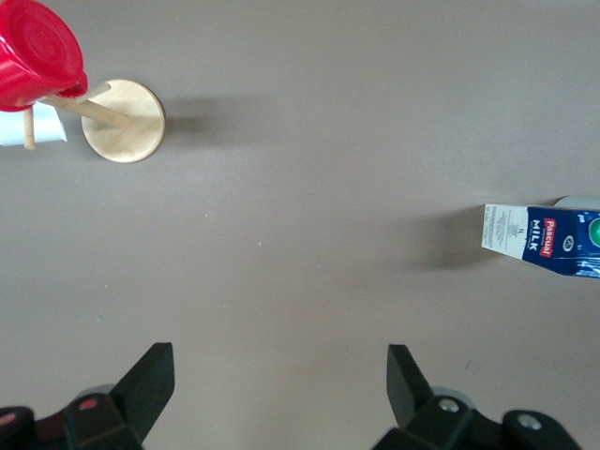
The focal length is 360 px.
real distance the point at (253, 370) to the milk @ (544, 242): 47.4 cm
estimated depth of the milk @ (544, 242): 44.2 cm
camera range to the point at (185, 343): 60.9 cm
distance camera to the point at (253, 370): 61.5 cm
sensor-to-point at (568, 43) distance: 55.3 cm
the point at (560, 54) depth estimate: 55.5 cm
